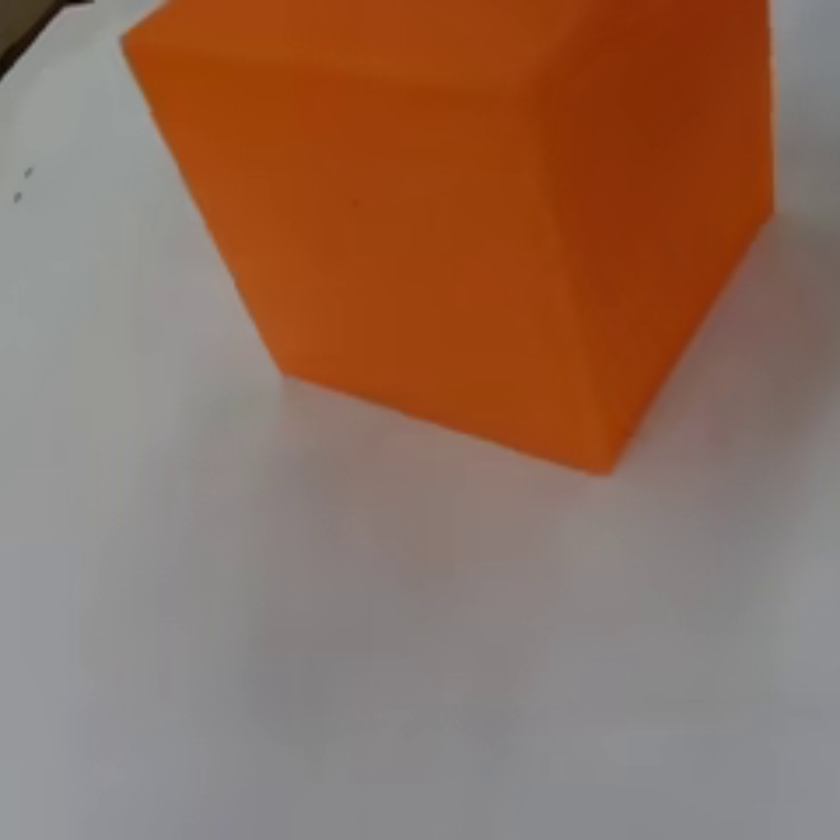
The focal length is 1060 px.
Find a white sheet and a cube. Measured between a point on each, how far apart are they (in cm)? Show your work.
White sheet: at (369, 666), depth ≈ 11.4 cm
Cube: at (474, 211), depth ≈ 10.2 cm
Difference in the image plane ≈ 4.8 cm
Depth difference = 11.4 - 10.2 = 1.2 cm
Total distance = √(difference in the image plane² + depth difference²) = √(4.8² + 1.2²) = 4.9 cm
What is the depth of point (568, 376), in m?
0.11
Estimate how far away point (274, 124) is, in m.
0.11
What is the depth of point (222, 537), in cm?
13.1
